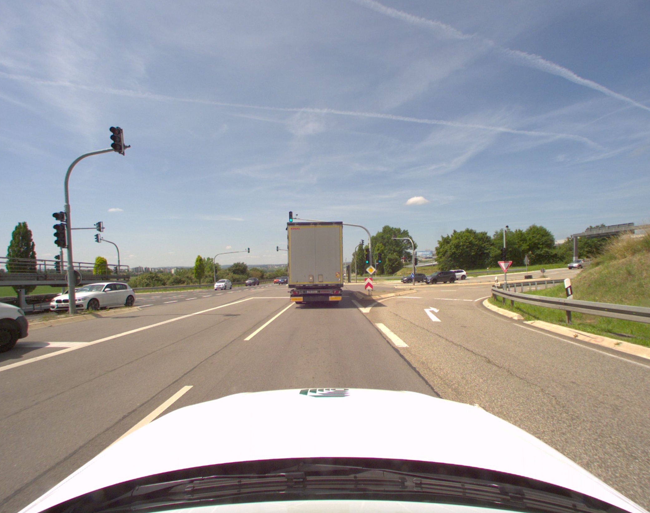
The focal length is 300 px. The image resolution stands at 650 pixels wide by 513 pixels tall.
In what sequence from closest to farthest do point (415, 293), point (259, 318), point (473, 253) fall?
point (259, 318) < point (415, 293) < point (473, 253)

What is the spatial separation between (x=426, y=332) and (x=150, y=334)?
7.38 m

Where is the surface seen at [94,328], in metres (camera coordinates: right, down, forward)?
(-6.99, 2.16, 8.91)

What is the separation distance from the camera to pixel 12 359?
17.9 ft

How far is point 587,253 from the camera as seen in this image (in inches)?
628

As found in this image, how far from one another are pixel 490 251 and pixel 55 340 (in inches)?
2899

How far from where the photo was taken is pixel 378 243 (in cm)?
7057

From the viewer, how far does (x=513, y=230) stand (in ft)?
213

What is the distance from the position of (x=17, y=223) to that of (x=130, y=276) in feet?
119

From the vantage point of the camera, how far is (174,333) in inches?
320

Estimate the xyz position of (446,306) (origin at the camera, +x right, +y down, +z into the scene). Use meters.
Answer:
(5.82, 2.41, 14.49)

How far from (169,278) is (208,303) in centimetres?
5116

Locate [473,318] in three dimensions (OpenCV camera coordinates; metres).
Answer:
(5.03, 2.11, 10.24)

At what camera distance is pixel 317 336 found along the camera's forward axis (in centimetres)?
747

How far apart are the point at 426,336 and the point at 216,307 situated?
1100 cm

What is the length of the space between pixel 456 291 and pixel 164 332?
23275mm

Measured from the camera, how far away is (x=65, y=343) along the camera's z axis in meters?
6.76

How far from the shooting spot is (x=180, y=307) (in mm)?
15065

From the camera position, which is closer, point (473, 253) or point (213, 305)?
point (213, 305)

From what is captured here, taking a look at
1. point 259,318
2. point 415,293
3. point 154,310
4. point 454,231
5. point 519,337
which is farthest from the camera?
point 454,231

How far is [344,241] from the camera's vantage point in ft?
44.3

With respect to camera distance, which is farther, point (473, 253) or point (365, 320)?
point (473, 253)

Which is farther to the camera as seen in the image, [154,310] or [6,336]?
[154,310]
